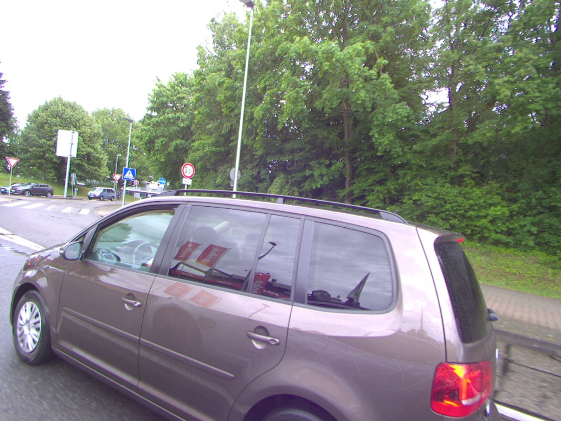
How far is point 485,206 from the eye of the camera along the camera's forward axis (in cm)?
1372

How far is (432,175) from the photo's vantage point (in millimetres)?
15658

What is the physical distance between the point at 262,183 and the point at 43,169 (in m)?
53.4

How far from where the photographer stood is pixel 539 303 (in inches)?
356

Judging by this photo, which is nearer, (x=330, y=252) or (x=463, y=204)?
(x=330, y=252)

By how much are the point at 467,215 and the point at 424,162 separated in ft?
10.7

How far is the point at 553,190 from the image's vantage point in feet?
39.3

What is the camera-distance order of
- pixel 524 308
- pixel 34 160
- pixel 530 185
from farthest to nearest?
pixel 34 160, pixel 530 185, pixel 524 308

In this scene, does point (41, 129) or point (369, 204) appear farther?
point (41, 129)

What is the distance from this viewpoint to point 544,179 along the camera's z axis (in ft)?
41.4

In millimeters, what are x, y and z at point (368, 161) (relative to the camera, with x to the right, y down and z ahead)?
(4406, -2351, 17498)

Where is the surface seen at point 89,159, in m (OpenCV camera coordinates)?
(-32.43, -8.26, 58.75)

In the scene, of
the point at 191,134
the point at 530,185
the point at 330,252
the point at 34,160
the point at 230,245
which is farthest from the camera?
the point at 34,160

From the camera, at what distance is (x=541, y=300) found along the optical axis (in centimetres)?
962

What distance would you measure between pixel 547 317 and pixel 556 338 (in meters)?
1.78

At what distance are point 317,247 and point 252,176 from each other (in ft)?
72.4

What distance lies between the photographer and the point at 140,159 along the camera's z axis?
7356cm

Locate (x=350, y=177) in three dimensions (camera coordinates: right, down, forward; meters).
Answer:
(3.71, -1.69, 18.41)

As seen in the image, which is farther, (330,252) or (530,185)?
(530,185)

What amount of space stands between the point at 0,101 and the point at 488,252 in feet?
221

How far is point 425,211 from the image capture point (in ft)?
49.7

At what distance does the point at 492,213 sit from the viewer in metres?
13.1

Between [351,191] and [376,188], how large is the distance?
5.67ft
